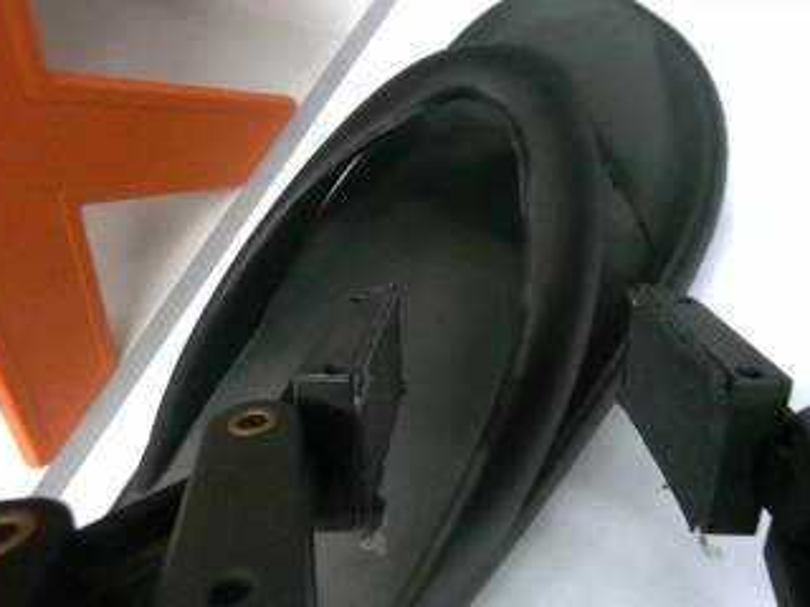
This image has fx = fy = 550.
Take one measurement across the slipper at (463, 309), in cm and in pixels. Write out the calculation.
Actual size ≈ 9.8 cm
Endpoints: (284, 194), (610, 403)
Size in pixels = √((610 - 284)² + (403 - 194)²) = 387 px
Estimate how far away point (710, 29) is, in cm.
21.2
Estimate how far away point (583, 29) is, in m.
0.188
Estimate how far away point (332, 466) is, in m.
0.075
